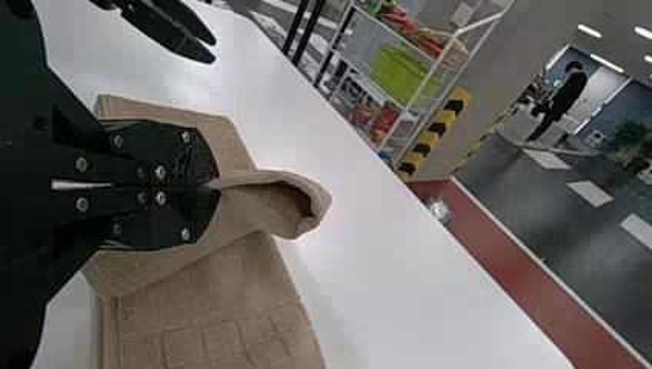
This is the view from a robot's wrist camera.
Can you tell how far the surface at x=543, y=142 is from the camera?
approximately 727.4 cm
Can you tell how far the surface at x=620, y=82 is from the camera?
approximately 827.7 cm
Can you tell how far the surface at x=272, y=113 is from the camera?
approximately 64.1 cm
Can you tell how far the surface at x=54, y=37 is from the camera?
approximately 49.0 cm
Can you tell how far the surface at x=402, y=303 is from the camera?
approximately 41.1 cm
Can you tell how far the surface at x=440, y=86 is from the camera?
approximately 179.4 cm
